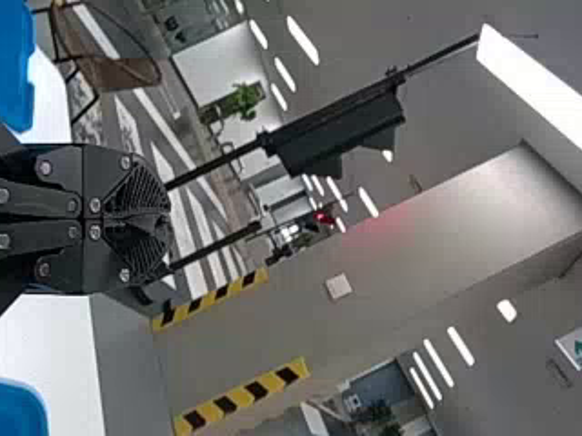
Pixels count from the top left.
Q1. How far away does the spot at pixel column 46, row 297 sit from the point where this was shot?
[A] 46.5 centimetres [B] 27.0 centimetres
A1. A

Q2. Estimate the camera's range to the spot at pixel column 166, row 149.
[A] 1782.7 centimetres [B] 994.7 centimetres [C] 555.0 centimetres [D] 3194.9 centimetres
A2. C

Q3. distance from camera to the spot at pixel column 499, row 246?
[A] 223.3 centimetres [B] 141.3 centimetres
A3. A

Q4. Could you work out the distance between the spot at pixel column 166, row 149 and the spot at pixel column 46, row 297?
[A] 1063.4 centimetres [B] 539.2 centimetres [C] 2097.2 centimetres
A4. B

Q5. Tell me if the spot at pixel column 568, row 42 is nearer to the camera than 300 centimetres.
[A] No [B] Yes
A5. B

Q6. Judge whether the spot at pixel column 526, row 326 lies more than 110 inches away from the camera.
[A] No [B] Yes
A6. B

